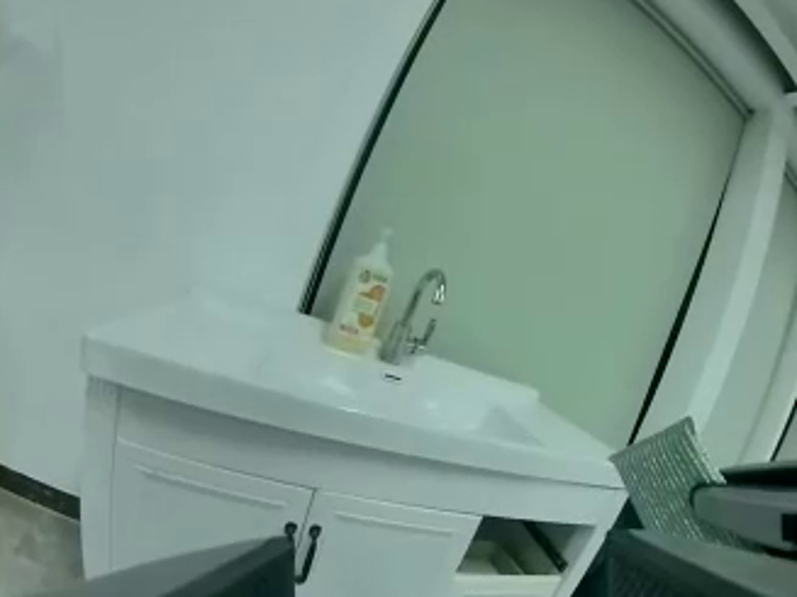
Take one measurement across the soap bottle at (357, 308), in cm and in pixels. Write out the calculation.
True span ≈ 23.5 cm
Edges: (348, 352), (369, 252)
Span in pixels = √((369 - 348)² + (352 - 252)²) = 102 px
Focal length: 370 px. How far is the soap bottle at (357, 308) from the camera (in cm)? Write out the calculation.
Distance from the camera = focal length · true span / span in pixels = 370 · 23.5 / 102 = 85.2 cm
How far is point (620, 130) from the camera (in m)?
1.178
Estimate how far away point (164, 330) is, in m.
0.492
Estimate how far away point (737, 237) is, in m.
1.355
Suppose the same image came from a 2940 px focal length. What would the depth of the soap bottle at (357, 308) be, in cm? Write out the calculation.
Distance from the camera = focal length · true span / span in pixels = 2940 · 23.5 / 102 = 677.4 cm
